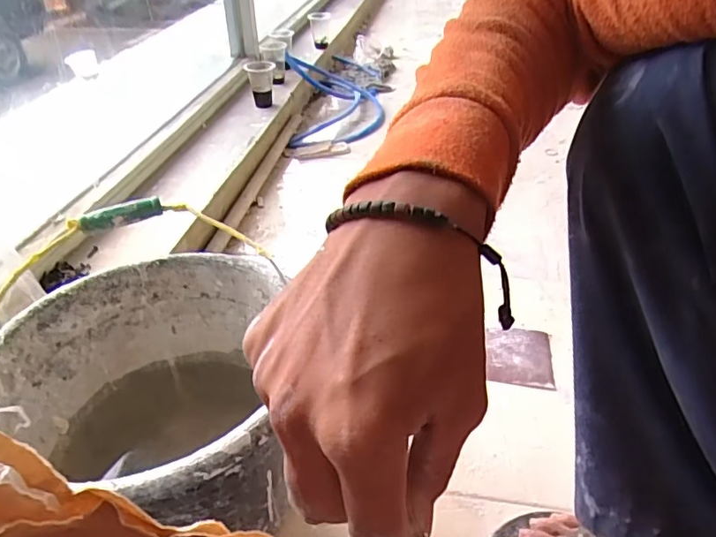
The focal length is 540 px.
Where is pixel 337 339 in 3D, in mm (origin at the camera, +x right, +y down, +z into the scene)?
(-7, 24, 182)

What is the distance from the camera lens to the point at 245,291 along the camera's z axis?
1.808 feet

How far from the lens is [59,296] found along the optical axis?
508 mm

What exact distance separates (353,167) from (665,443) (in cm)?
93.6

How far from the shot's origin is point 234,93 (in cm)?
131.8

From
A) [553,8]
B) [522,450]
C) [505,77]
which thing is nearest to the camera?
[505,77]

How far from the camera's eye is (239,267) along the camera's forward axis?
0.543 m

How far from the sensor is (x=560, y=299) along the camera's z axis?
2.762 ft

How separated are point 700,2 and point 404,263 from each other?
0.181 meters

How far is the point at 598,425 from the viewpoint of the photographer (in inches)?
15.40

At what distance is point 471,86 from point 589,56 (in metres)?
0.102

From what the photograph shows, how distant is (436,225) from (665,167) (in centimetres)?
15.3

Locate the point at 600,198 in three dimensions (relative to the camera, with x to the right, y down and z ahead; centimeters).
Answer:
(13.7, -4.0, 30.6)

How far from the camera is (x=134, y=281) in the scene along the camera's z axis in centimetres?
54.8

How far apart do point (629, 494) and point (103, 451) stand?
0.500 meters

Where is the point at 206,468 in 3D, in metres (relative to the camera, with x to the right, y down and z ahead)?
(-0.101, 0.132, 0.356)

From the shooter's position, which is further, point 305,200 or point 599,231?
point 305,200

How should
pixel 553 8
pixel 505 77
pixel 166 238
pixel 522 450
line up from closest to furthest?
pixel 505 77 → pixel 553 8 → pixel 522 450 → pixel 166 238

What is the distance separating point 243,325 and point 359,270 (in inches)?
16.15

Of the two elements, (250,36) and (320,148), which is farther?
(250,36)

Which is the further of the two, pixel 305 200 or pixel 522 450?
pixel 305 200

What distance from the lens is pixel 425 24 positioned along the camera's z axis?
81.75 inches

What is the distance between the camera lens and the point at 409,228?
195 millimetres
